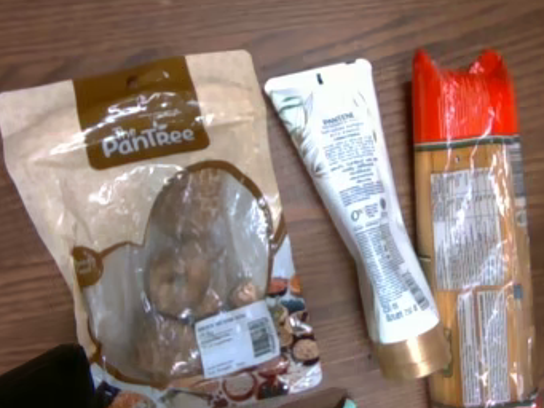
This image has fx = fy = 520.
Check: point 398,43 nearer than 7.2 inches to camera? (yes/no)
no
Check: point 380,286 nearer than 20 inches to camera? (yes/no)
yes
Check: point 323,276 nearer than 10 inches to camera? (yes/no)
no
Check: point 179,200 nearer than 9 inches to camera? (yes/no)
no
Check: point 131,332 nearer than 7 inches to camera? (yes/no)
no
